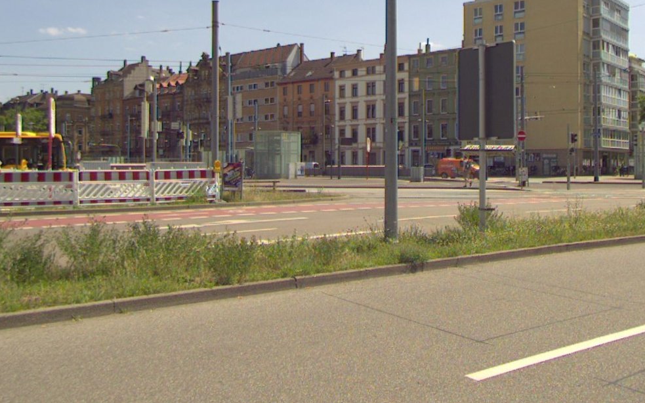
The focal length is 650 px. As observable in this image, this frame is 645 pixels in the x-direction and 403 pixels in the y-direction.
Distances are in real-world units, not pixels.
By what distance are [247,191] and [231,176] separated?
0.77 m

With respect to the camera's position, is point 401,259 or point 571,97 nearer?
point 401,259

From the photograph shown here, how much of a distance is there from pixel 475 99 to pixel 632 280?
14.3 feet

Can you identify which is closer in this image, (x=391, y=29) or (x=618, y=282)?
(x=618, y=282)

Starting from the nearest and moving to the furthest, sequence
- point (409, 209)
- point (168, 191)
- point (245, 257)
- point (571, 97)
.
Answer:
point (245, 257) < point (409, 209) < point (168, 191) < point (571, 97)

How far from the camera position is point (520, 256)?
9074mm

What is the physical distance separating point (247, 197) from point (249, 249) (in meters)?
12.6

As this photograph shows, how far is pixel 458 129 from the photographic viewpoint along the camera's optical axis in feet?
38.0

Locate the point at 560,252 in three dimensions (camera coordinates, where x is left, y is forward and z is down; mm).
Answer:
(-3485, 9506, 713)

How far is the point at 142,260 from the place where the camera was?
7.68 metres

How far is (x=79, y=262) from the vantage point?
797cm

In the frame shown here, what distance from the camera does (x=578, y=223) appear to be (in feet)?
37.2

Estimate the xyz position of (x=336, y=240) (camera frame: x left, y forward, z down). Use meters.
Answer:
(-0.21, 9.53, 0.55)

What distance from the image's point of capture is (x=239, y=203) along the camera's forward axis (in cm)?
1912

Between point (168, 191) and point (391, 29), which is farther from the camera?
point (168, 191)

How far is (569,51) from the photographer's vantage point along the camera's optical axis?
7799cm

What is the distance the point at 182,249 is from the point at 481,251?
409cm

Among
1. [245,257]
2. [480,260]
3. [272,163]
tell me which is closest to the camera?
[245,257]

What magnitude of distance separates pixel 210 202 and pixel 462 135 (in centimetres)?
997

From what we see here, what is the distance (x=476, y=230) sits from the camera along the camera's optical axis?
10537 mm

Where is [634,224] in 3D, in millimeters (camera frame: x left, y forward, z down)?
(-5829, 12064, 401)

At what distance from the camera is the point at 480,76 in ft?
36.5

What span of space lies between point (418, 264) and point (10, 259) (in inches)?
189
